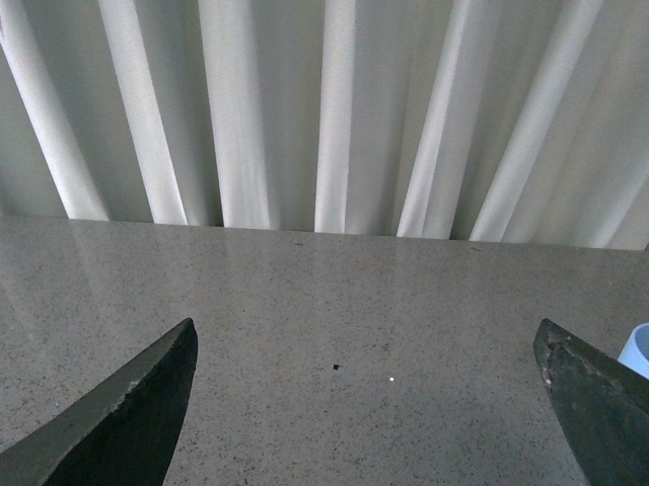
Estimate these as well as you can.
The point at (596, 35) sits 18.9 inches from the camera.
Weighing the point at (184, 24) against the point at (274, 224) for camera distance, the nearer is the point at (184, 24).
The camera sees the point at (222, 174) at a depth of 25.0 inches.
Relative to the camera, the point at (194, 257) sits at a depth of 23.8 inches.
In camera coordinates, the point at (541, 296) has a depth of 21.4 inches.
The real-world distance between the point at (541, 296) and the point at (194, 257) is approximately 19.4 inches.
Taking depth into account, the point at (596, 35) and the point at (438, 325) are 15.6 inches apart.
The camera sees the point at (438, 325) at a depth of 19.2 inches.
